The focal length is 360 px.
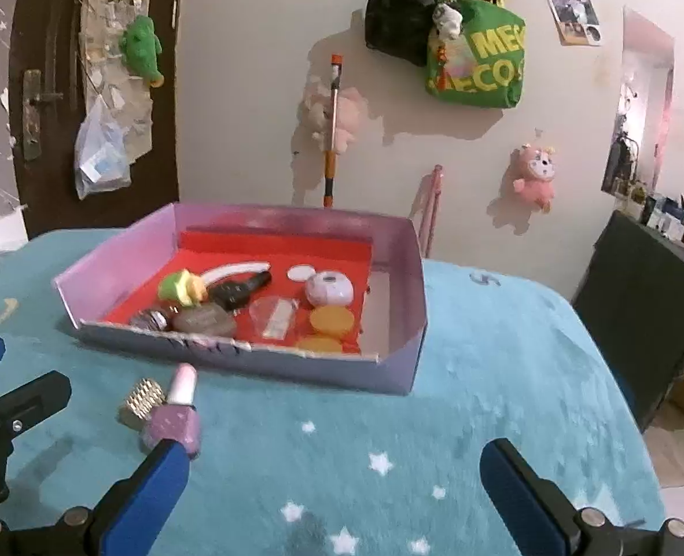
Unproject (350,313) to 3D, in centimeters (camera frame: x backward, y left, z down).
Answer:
(-30.8, -0.7, 3.1)

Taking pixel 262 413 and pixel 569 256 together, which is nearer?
pixel 262 413

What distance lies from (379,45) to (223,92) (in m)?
0.621

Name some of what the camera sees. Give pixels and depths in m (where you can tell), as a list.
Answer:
- gold studded block [141,398]: 0.201 m
- dark table [644,309]
- pink round case [330,288]: 0.336 m
- purple nail polish bottle [175,416]: 0.194 m
- shallow box [407,297]

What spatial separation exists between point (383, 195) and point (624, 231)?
975 mm

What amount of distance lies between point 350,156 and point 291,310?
1.066 m

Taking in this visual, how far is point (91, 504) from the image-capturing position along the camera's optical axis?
0.142m

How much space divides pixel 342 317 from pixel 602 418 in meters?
0.255

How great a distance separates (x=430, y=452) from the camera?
0.206 meters

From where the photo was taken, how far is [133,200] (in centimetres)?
114.5

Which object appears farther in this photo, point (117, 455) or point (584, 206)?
point (584, 206)

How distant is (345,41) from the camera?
1.086 metres

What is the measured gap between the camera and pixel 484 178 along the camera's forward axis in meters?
1.233

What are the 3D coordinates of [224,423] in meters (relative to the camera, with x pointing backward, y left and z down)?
(-0.217, 0.081, 0.097)

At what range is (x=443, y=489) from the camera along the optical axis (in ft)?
0.595

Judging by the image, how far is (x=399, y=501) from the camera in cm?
17.4

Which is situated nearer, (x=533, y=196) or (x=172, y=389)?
(x=172, y=389)

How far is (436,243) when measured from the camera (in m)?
1.385
